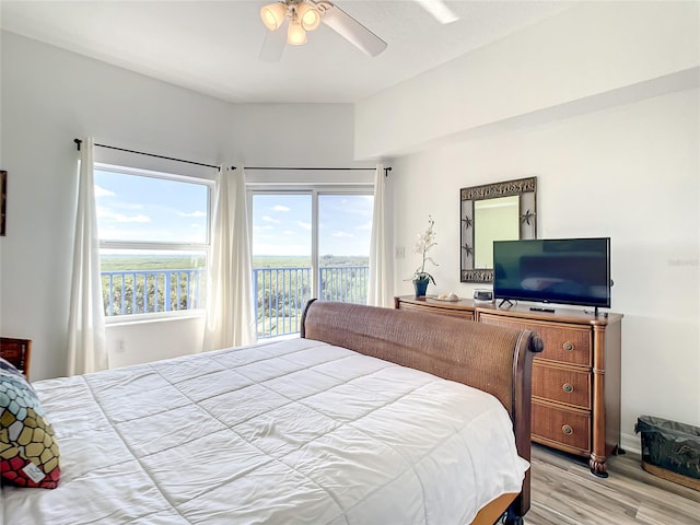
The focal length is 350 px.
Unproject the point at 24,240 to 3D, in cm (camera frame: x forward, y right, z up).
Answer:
(269, -248, 17)

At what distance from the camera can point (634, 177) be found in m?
2.31

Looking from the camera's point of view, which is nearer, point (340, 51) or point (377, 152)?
point (340, 51)

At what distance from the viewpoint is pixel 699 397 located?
6.86 feet

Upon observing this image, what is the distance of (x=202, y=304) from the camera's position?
12.2ft

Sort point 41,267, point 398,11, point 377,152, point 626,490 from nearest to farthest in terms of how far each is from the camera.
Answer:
1. point 626,490
2. point 398,11
3. point 41,267
4. point 377,152

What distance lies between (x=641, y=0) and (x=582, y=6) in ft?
1.02

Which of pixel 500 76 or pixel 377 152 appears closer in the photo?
pixel 500 76

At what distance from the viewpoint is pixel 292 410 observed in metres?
1.25

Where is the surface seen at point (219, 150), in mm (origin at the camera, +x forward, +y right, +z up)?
(3748, -1391, 1193)

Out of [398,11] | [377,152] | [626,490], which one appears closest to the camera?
[626,490]

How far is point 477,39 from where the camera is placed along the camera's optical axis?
266 cm

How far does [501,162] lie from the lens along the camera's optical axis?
2982 mm

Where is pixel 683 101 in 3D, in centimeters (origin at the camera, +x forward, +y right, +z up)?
(215, 204, 99)

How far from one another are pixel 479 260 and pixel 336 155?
1.90m

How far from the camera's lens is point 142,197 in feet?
11.1

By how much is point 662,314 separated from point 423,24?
248 cm

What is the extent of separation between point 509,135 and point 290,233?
2.37 meters

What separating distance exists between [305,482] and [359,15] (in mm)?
2707

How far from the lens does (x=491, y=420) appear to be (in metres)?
1.31

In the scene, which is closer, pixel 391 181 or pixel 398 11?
pixel 398 11

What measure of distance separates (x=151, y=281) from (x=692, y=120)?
14.3ft

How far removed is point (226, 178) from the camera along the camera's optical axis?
12.0 ft
